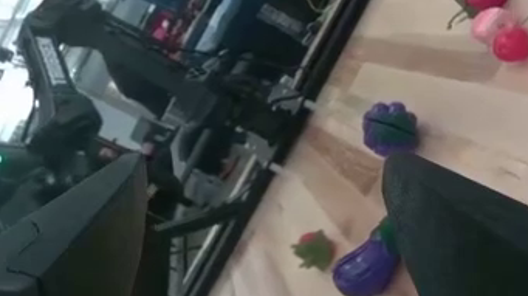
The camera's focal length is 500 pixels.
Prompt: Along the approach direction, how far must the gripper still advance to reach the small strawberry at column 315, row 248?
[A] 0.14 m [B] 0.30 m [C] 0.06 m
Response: B

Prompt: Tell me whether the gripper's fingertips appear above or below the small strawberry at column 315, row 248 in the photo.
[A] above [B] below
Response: A

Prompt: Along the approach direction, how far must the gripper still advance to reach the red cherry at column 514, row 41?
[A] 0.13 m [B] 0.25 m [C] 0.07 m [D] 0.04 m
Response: B

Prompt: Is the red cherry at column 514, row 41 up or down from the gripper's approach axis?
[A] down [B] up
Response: A

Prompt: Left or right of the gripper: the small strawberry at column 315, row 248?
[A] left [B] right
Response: B

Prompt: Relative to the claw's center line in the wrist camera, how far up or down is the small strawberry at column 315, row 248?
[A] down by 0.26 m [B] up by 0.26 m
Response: A

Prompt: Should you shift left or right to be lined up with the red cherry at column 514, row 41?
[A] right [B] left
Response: A

